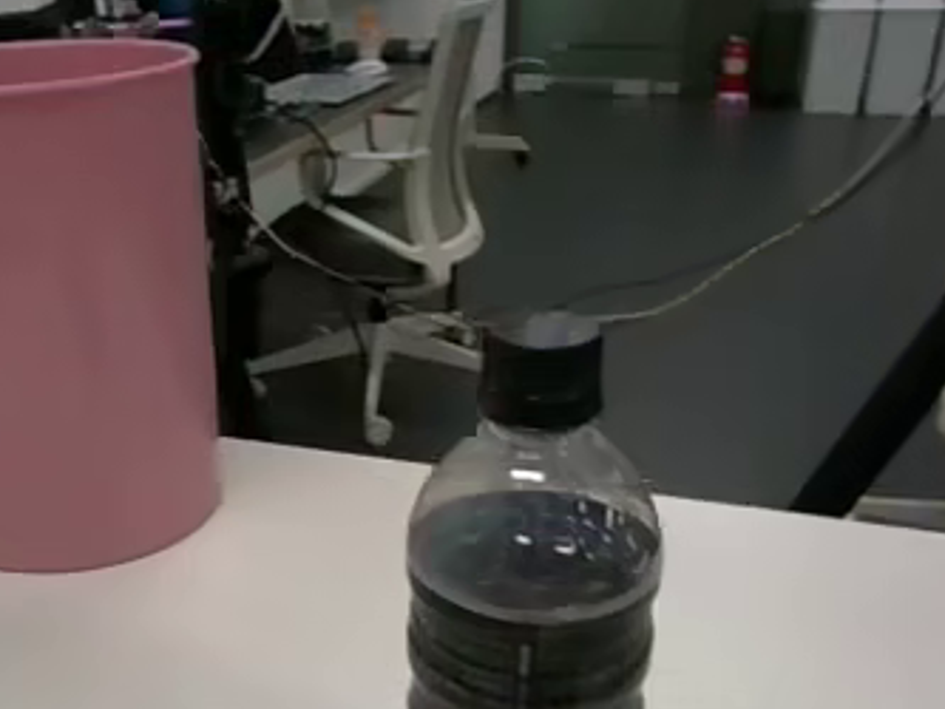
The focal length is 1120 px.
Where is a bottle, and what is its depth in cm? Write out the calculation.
Pixel: (532, 682)
Opposite edges: (407, 629), (654, 629)
Size in the image = 654 - 407 = 247 px
Physical size ~ 6.6 cm
Depth = focal length * physical size / size in the image = 1120 * 6.6 / 247 = 29.9 cm
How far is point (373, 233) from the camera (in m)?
2.397
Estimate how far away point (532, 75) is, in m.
6.690
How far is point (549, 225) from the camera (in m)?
4.132
